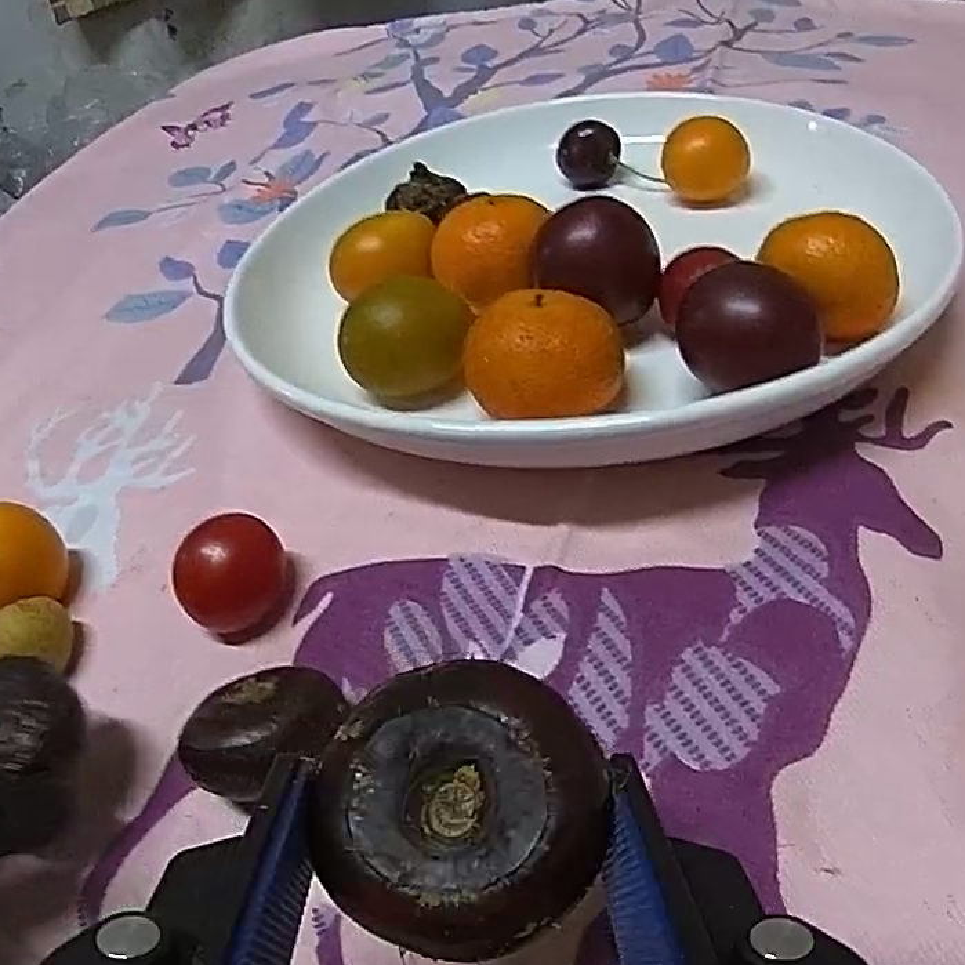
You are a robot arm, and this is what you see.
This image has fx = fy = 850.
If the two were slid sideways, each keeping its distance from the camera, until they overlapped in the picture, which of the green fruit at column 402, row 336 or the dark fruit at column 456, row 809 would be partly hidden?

the green fruit

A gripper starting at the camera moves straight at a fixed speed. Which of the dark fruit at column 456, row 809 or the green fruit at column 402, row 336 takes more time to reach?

the green fruit

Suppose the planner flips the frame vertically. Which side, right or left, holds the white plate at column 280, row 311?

left

